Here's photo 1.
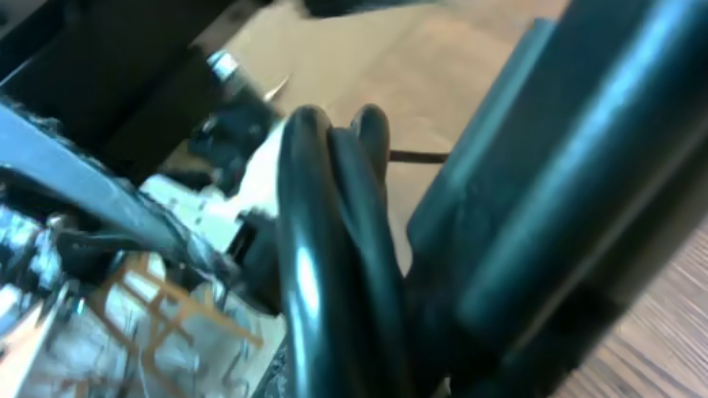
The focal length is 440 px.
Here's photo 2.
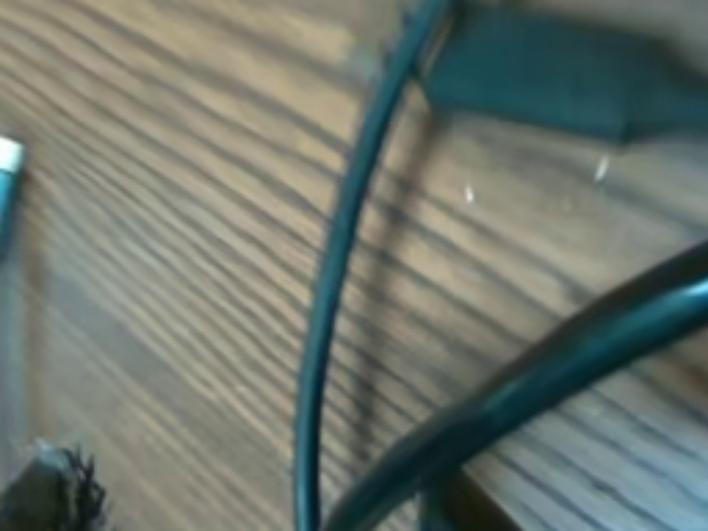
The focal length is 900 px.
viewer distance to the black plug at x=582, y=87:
4.4 in
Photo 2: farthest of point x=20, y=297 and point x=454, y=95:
Point x=20, y=297
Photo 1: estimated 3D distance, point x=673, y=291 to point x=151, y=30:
14.1 in
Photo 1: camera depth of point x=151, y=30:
5.2 in
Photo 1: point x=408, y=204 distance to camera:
22.4 in
